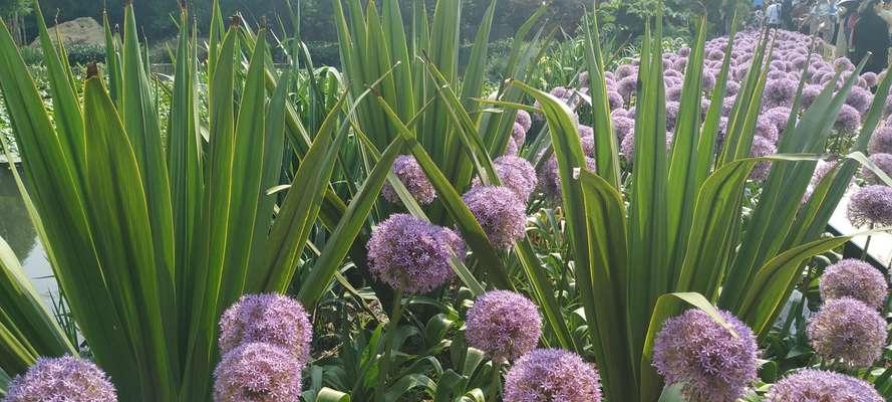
> I'd like to know the width of the round flower ball at (412, 253).
about 0.4 ft
> From this vantage point, how far off is the round flower ball at (412, 253)?
about 4.8 ft
